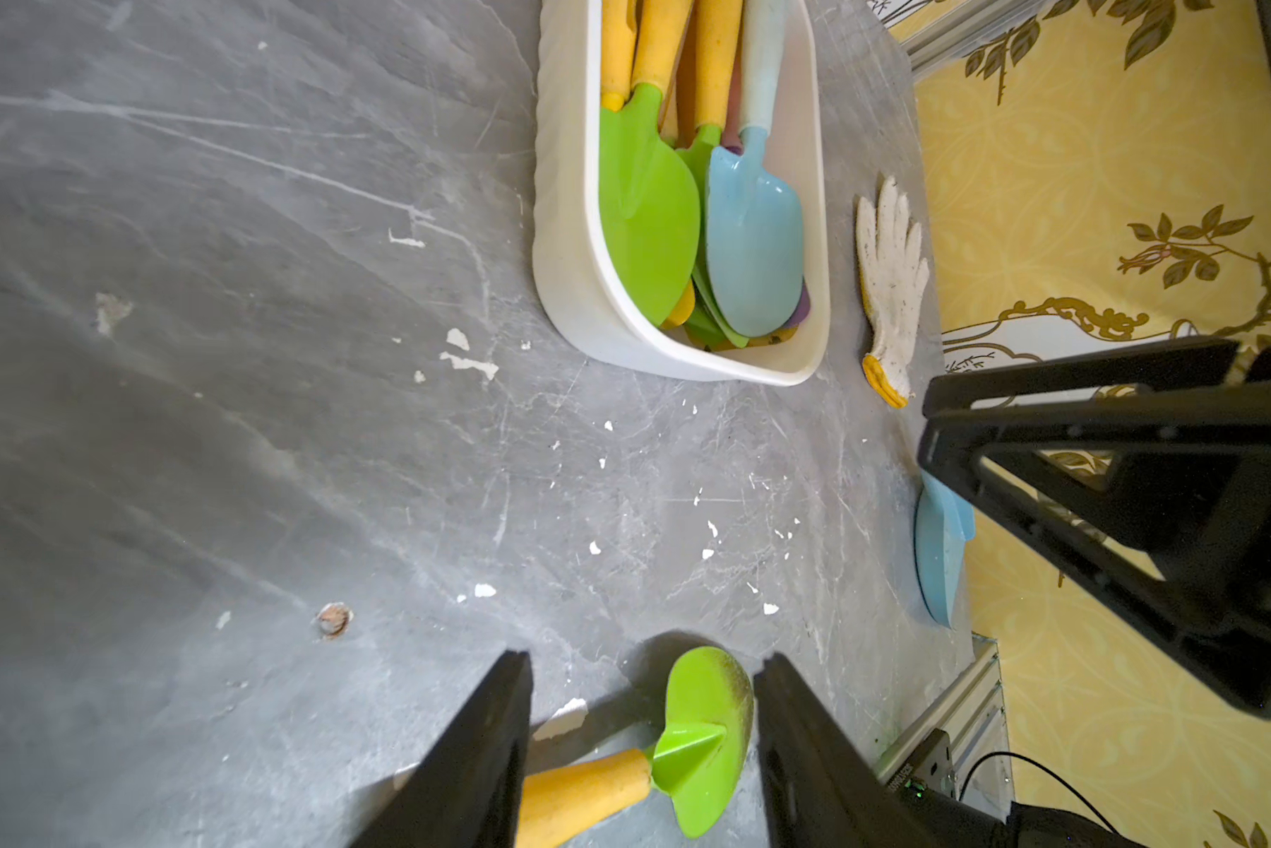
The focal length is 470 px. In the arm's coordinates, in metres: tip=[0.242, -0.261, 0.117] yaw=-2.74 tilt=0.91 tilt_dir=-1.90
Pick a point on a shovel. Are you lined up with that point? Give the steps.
Shovel: at (647, 192)
Spot straight below the gripper: (441, 592)
Offset right in the picture ~ 0.070 m
Offset up in the picture ~ 0.163 m
Picture right, in the arm's axes = (cos(yaw), sin(yaw)) = (cos(-2.74), sin(-2.74)) = (-0.920, -0.391)
Picture up, in the arm's axes = (-sin(yaw), cos(yaw)) = (0.391, -0.920)
Move = offset right * picture right + offset up * picture up = 0.070 * (-0.920, -0.391) + 0.163 * (0.391, -0.920) = (-0.001, -0.177) m
New position = tip + move = (0.242, -0.261) + (-0.001, -0.177) = (0.241, -0.438) m
Length of the move = sqrt((-0.001)**2 + (-0.177)**2) = 0.177 m
Lined up (within 0.02 m)? 0.177 >= 0.02, so no
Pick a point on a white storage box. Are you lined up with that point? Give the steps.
White storage box: at (600, 322)
Spot straight below the gripper: (441, 592)
Offset right in the picture ~ 0.039 m
Offset up in the picture ~ 0.095 m
Picture right, in the arm's axes = (cos(yaw), sin(yaw)) = (cos(-2.74), sin(-2.74)) = (-0.920, -0.391)
Picture up, in the arm's axes = (-sin(yaw), cos(yaw)) = (0.391, -0.920)
Move = offset right * picture right + offset up * picture up = 0.039 * (-0.920, -0.391) + 0.095 * (0.391, -0.920) = (0.001, -0.103) m
New position = tip + move = (0.242, -0.261) + (0.001, -0.103) = (0.243, -0.364) m
Length of the move = sqrt(0.001**2 + (-0.103)**2) = 0.103 m
Lined up (within 0.02 m)? 0.103 >= 0.02, so no
